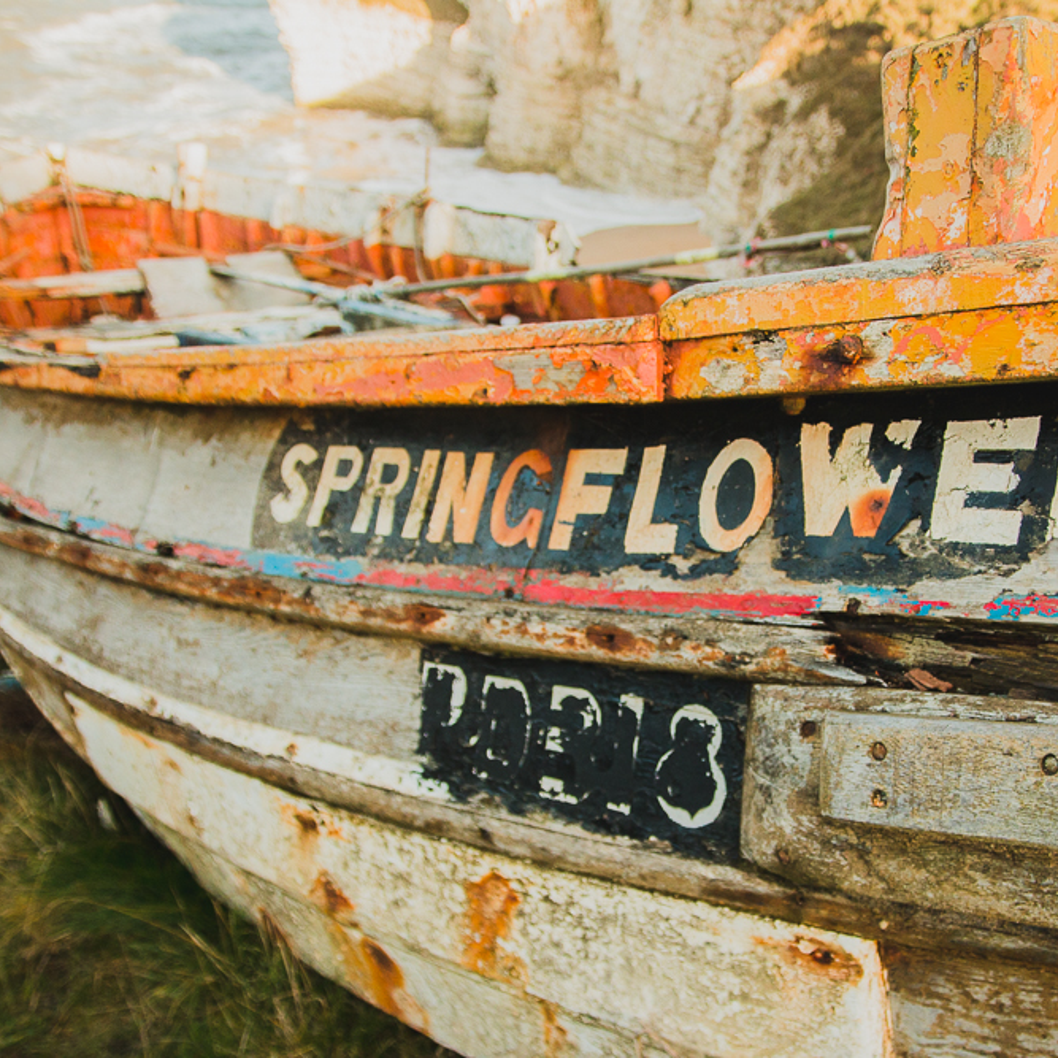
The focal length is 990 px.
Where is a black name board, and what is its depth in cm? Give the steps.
Pixel: (590, 746)
Edges: (422, 708), (739, 781)
Size in pixels = √((739 − 422)² + (781 − 708)²) = 325 px
Real size ≈ 36.0 cm
Depth = focal length × real size / size in pixels = 990 × 36.0 / 325 = 109.7 cm
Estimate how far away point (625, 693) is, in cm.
108.5
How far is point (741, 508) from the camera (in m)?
1.061
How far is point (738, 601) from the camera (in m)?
1.040
